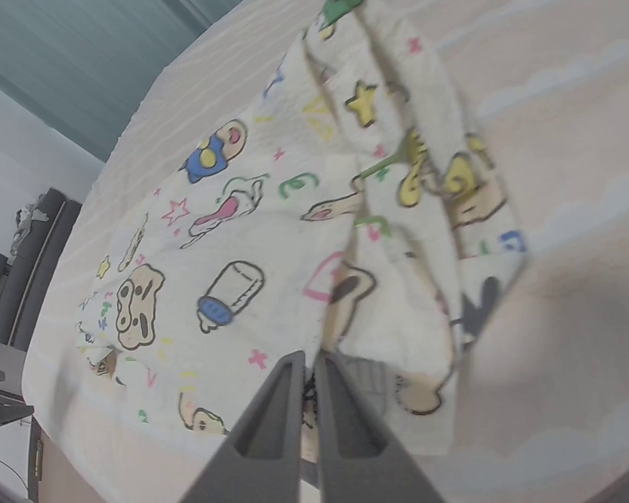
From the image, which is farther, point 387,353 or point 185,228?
point 185,228

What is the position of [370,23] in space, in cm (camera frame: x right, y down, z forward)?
(2.8, -10.6, 10.3)

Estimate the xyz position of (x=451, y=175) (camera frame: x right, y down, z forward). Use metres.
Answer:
(0.052, -0.027, 0.096)

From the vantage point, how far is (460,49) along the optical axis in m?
0.14

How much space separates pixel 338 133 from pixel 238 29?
65.3cm

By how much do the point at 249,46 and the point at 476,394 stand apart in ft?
1.76

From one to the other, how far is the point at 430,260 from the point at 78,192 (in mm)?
2578

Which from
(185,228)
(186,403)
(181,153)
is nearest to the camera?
(186,403)

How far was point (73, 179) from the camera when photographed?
169.5 centimetres

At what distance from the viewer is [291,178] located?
0.15 meters

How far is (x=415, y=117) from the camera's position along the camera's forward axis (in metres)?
0.11

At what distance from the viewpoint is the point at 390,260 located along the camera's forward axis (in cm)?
9.7

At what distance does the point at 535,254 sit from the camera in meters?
0.09

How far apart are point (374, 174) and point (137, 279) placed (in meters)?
0.14

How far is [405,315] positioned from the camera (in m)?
0.09

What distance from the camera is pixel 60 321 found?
0.38 meters

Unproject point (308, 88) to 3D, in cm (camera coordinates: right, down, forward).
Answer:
(-0.2, -7.7, 11.7)

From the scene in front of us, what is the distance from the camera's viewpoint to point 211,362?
109 mm

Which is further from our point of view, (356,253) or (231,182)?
(231,182)

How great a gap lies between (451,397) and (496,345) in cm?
2.5

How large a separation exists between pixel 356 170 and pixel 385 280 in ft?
0.20

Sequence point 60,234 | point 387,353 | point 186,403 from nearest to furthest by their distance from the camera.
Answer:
1. point 387,353
2. point 186,403
3. point 60,234

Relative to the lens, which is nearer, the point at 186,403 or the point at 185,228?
the point at 186,403
